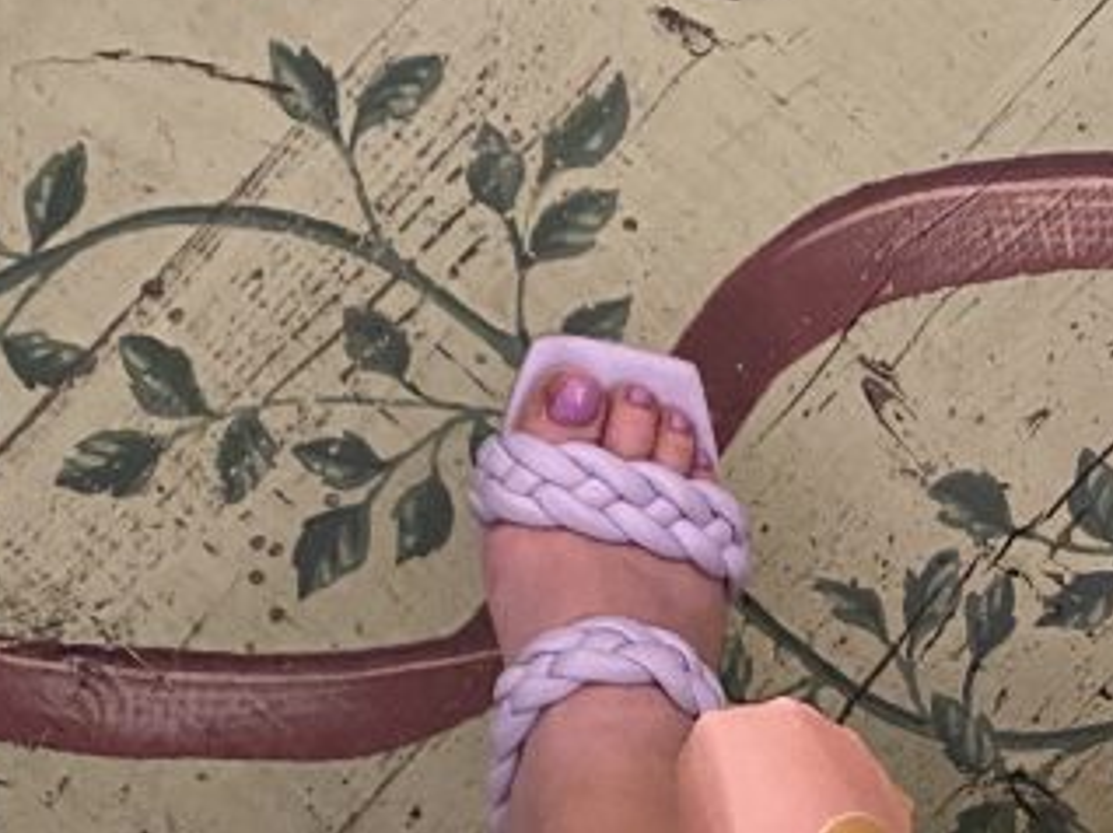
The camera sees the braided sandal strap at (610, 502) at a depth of 1.21 metres.
